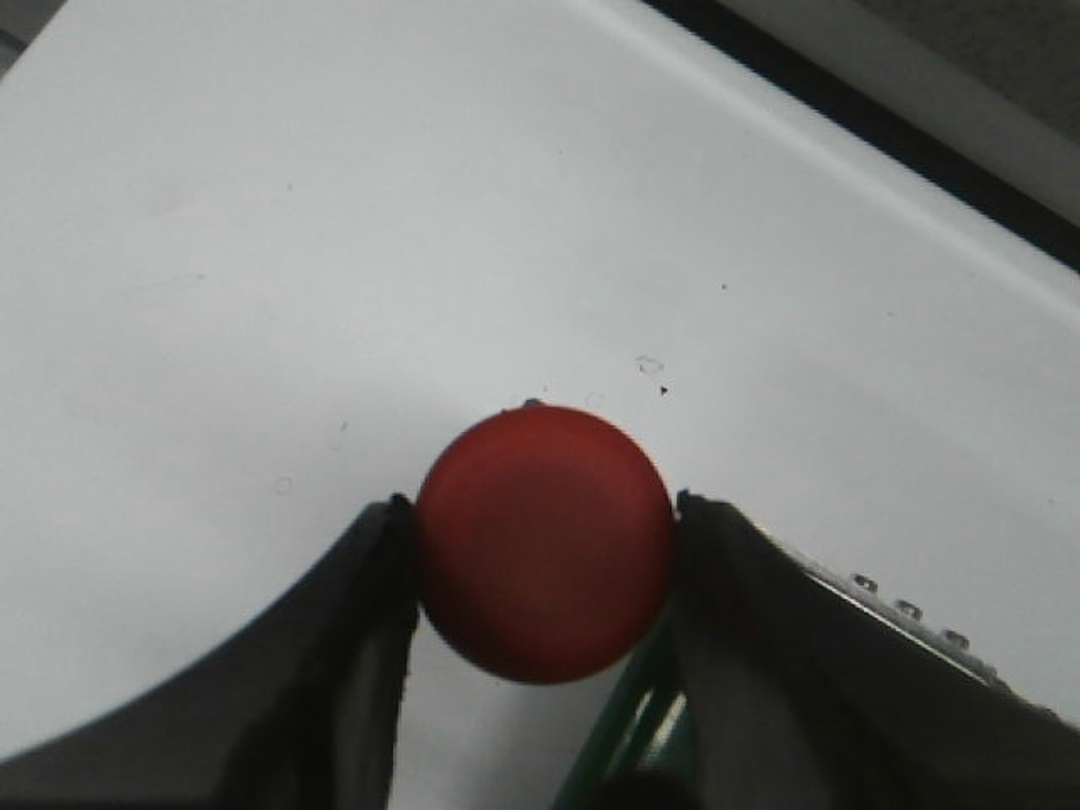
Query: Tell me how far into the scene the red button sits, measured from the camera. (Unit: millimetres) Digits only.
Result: 118
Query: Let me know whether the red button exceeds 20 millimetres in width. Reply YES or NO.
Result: YES
